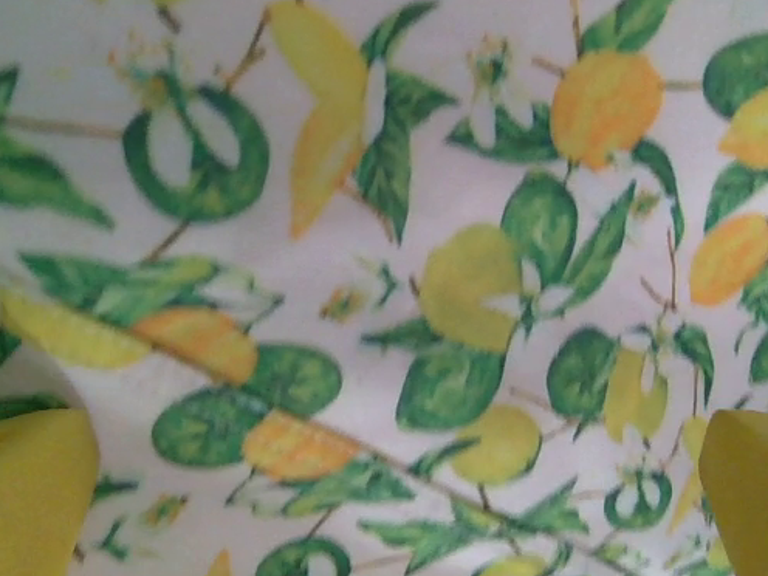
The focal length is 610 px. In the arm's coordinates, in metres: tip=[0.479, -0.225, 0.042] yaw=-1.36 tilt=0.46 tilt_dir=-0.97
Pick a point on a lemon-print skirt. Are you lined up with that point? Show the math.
Lemon-print skirt: at (403, 177)
Going straight down, the gripper lands at: (349, 378)
Error right in the picture: about 0.011 m
Error up in the picture: about 0.038 m
Picture right, in the arm's axes = (cos(yaw), sin(yaw)) = (cos(-1.36), sin(-1.36)) = (0.209, -0.978)
Picture up, in the arm's axes = (-sin(yaw), cos(yaw)) = (0.978, 0.209)
Move = error right * picture right + error up * picture up = 0.011 * (0.209, -0.978) + 0.038 * (0.978, 0.209) = (0.039, -0.003) m
Target = tip + move = (0.479, -0.225) + (0.039, -0.003) = (0.518, -0.228) m
Length of the move = sqrt(0.039^2 + (-0.003)^2) = 0.039 m
Lined up (within 0.02 m)? 0.039 >= 0.02, so no
